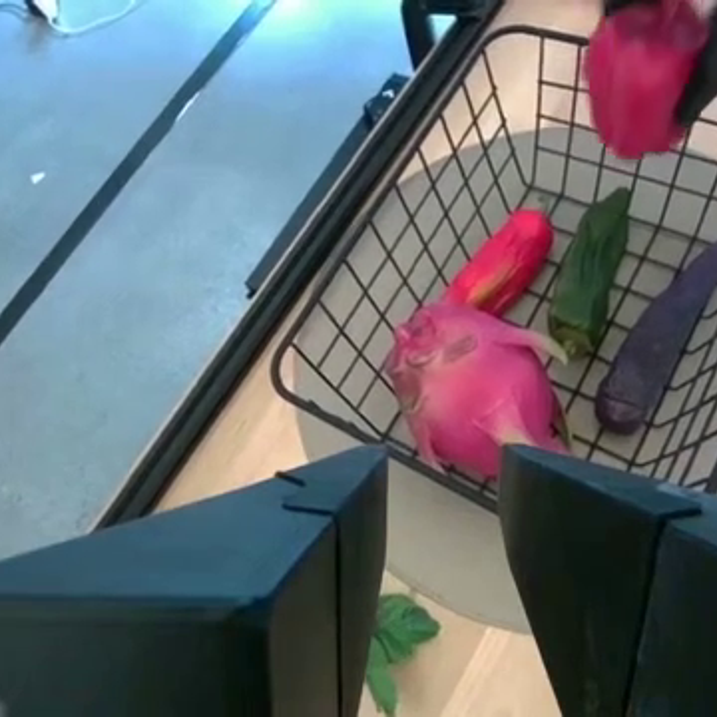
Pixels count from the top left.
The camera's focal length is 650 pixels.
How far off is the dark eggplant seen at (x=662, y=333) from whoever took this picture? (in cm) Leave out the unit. 40.2
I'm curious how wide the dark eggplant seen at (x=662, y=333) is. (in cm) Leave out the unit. 3.4
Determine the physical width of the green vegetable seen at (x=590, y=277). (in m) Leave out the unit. 0.037
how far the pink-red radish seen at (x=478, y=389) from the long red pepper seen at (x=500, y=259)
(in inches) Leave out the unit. 5.2
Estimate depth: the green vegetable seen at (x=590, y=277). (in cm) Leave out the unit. 42.8
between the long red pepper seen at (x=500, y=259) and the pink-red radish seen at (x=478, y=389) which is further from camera long red pepper
